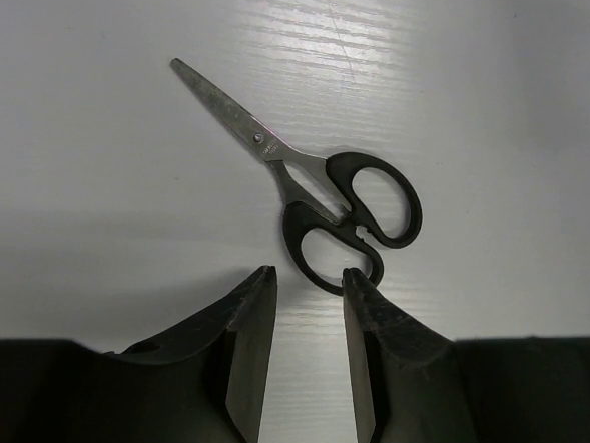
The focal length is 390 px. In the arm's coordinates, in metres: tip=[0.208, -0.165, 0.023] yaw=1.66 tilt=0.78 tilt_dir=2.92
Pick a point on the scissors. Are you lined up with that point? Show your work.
Scissors: at (335, 172)
Where the gripper would land if lowered vertically: (299, 265)
Gap right in the image ≈ 0.015 m
Gap up in the image ≈ 0.038 m
Image right, in the arm's axes = (cos(yaw), sin(yaw)) = (cos(1.66), sin(1.66)) = (-0.089, 0.996)
Image up, in the arm's axes = (-sin(yaw), cos(yaw)) = (-0.996, -0.089)
Move = gap right * image right + gap up * image up = 0.015 * (-0.089, 0.996) + 0.038 * (-0.996, -0.089) = (-0.039, 0.012) m
Target = tip + move = (0.208, -0.165) + (-0.039, 0.012) = (0.169, -0.153) m
Distance to move = sqrt((-0.039)^2 + 0.012^2) = 0.041 m
Lined up (within 0.02 m)? 0.041 >= 0.02, so no
